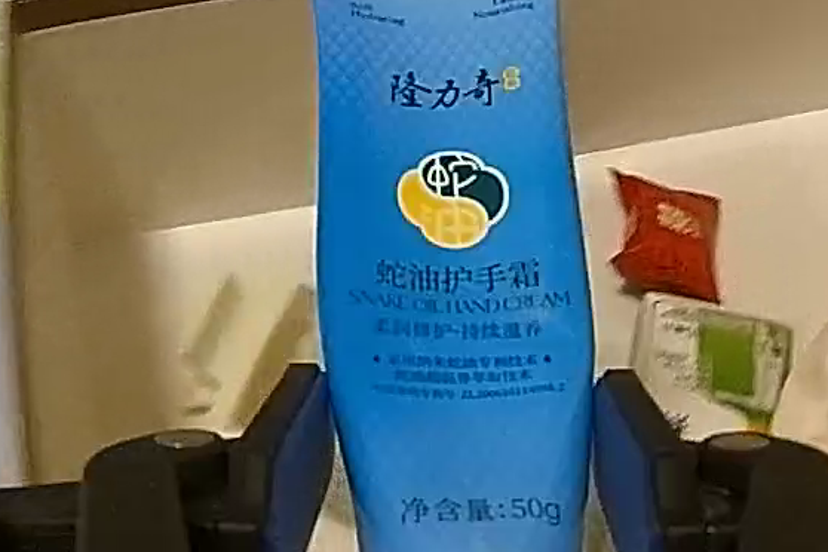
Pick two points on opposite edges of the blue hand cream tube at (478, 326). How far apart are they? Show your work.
True size ≈ 4.0 cm
Edges: (318, 332), (591, 322)
Size in pixels = √((591 − 318)² + (332 − 322)²) = 273 px
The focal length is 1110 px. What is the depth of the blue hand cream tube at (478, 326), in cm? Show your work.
Distance = focal length × true size ÷ size in pixels = 1110 × 4.0 ÷ 273 = 16.3 cm
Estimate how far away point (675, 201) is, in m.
0.418
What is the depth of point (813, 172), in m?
0.463
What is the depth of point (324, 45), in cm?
18.8
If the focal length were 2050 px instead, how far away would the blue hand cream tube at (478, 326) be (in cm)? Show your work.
Distance = focal length × true size ÷ size in pixels = 2050 × 4.0 ÷ 273 = 30.0 cm
